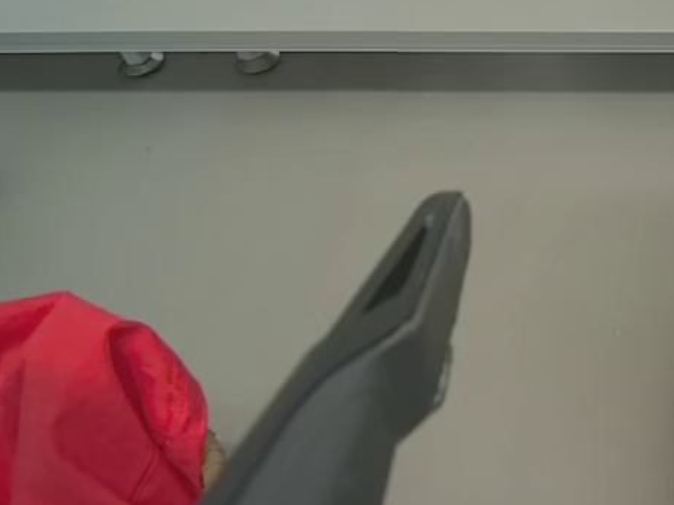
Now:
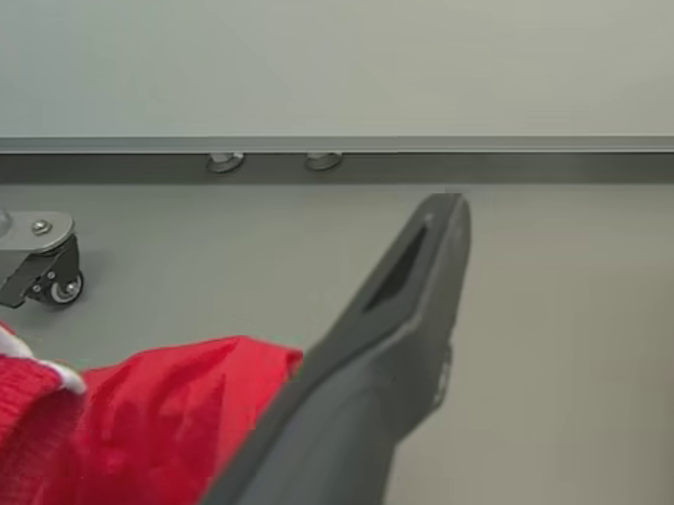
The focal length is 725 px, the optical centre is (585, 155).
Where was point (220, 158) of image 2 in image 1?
[135, 59]
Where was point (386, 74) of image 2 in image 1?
out of view
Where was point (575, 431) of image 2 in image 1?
[550, 394]
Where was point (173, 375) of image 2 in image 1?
out of view
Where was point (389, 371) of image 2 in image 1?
on the gripper
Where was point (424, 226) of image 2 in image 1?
on the gripper
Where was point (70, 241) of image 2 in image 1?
out of view
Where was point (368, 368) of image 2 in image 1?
on the gripper
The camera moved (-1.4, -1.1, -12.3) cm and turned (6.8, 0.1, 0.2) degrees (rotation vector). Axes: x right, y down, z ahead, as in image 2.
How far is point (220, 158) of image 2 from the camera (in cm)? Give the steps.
Match in image 1: (135, 59)
Lens distortion: small
With the camera's turn undone = (135, 59) rotated by (-6.8, -0.1, -0.2) degrees = (137, 147)
Shift in x = 137 - 220 = -83 px
Pixels from centre = 137 - 585 = -448 px
Depth = (focal length * move right - pixels from centre * move ahead) / shift = (725 * (-1.4) - (-448) * (-12.3)) / (-83) = (-1015 - 5510.4) / (-83) = -6525.4 / (-83) = 78.6 cm
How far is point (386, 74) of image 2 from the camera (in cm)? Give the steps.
Match in image 1: out of view, so can't triangulate
Depth: about 65.8 cm
